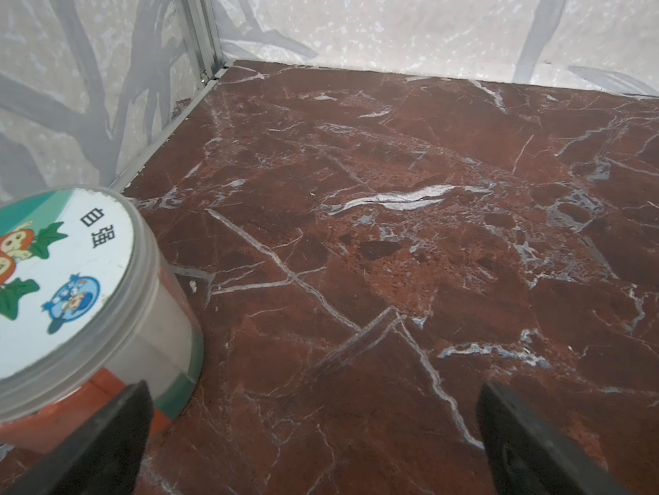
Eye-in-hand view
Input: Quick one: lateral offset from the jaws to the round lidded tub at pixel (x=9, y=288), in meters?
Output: left: 0.103
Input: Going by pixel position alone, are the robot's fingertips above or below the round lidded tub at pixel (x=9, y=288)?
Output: below
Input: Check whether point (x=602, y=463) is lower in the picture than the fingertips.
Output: yes
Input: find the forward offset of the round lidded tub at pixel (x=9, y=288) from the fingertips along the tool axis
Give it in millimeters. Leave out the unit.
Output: 29
